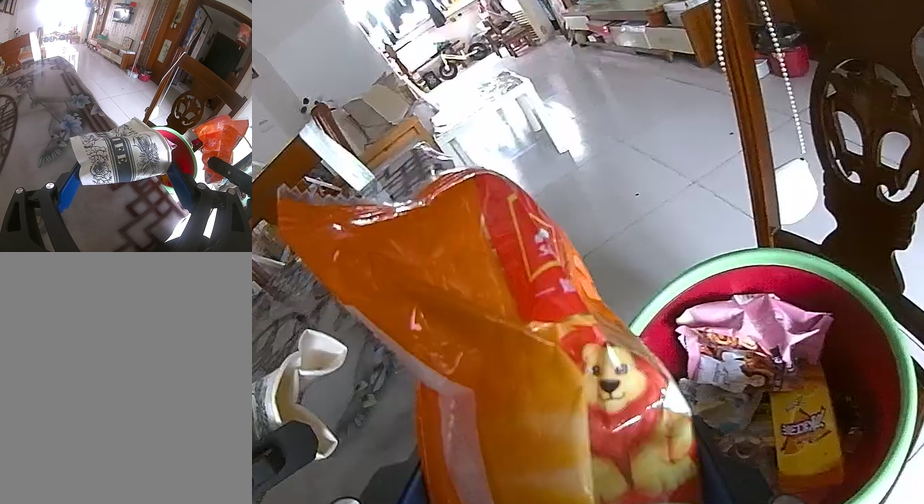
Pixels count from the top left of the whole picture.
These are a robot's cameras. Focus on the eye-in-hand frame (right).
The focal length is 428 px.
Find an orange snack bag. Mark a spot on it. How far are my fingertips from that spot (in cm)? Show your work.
Where the fingertips would meet: at (570, 431), depth ≈ 12.9 cm
Orange snack bag: at (495, 364), depth ≈ 8.5 cm
Forward = object depth - fingertip depth = 8.5 - 12.9 = -4.4 cm
Right of the fingertips ≈ -1.6 cm
Down from the fingertips ≈ -2.6 cm
Straight-line distance = sqrt(forward^2 + right^2 + down^2) = sqrt((-4.4)^2 + (-1.6)^2 + (-2.6)^2) = 5.4 cm
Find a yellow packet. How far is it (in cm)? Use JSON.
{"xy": [806, 435], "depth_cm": 29.6}
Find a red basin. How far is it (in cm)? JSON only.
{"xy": [882, 322], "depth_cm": 25.0}
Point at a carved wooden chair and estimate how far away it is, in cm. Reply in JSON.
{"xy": [875, 136], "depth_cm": 32.1}
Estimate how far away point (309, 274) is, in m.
0.638
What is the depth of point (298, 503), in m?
0.303
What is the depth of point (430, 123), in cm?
214.9
